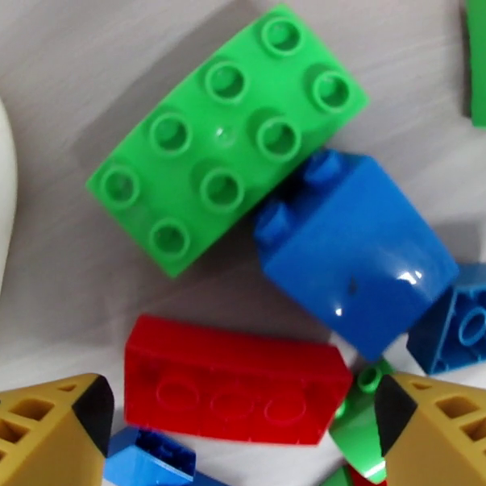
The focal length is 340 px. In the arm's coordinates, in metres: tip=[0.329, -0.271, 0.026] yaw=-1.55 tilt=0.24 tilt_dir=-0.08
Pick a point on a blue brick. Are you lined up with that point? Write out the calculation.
Blue brick: at (346, 246)
Spot straight below the gripper: (240, 404)
Offset right in the image ≈ 0.019 m
Offset up in the image ≈ 0.052 m
Image right, in the arm's axes = (cos(yaw), sin(yaw)) = (cos(-1.55), sin(-1.55)) = (0.021, -1.000)
Image up, in the arm's axes = (-sin(yaw), cos(yaw)) = (1.000, 0.021)
Move = offset right · image right + offset up · image up = 0.019 · (0.021, -1.000) + 0.052 · (1.000, 0.021) = (0.052, -0.018) m
Goal = tip + move = (0.329, -0.271) + (0.052, -0.018) = (0.381, -0.289) m
Distance to move = √(0.052² + (-0.018)²) = 0.055 m
Lined up (within 0.02 m)? 0.055 ≥ 0.02, so no
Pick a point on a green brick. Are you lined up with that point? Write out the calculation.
Green brick: at (267, 99)
Spot straight below the gripper: (240, 404)
Offset right in the image ≈ 0.005 m
Offset up in the image ≈ 0.080 m
Image right, in the arm's axes = (cos(yaw), sin(yaw)) = (cos(-1.55), sin(-1.55)) = (0.021, -1.000)
Image up, in the arm's axes = (-sin(yaw), cos(yaw)) = (1.000, 0.021)
Move = offset right · image right + offset up · image up = 0.005 · (0.021, -1.000) + 0.080 · (1.000, 0.021) = (0.080, -0.003) m
Goal = tip + move = (0.329, -0.271) + (0.080, -0.003) = (0.409, -0.274) m
Distance to move = √(0.080² + (-0.003)²) = 0.080 m
Lined up (within 0.02 m)? 0.080 ≥ 0.02, so no
